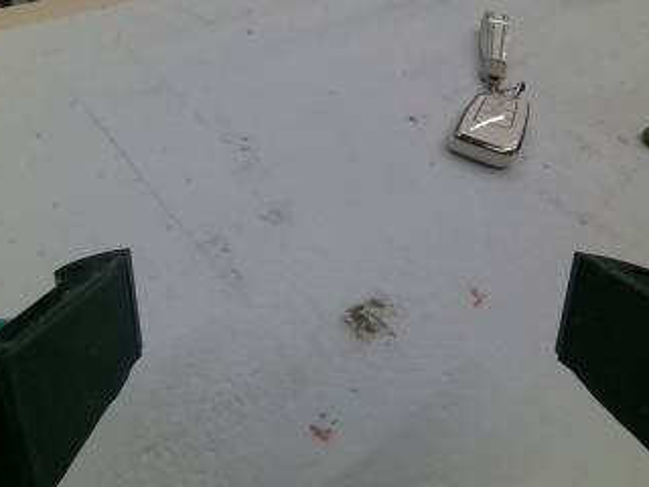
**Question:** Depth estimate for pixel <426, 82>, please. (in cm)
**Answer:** 33.2

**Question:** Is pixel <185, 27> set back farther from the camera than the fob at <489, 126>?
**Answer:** yes

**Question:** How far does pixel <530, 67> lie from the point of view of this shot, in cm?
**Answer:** 36.4

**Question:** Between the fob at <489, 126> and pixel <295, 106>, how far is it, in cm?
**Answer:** 12.5

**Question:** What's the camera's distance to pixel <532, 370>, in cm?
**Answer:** 19.4

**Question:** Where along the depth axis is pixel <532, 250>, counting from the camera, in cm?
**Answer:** 23.7

